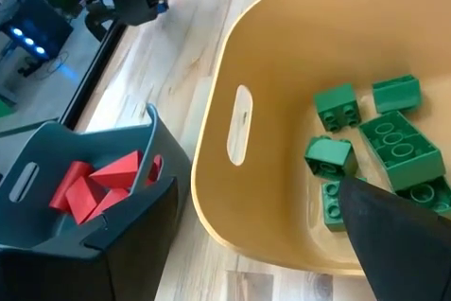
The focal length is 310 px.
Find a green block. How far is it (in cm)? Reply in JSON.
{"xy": [409, 156], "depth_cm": 19.3}
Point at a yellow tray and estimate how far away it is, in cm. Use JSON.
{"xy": [360, 26], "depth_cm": 22.8}
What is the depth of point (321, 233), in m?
0.23
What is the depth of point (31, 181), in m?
0.35
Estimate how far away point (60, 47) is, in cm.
324.2
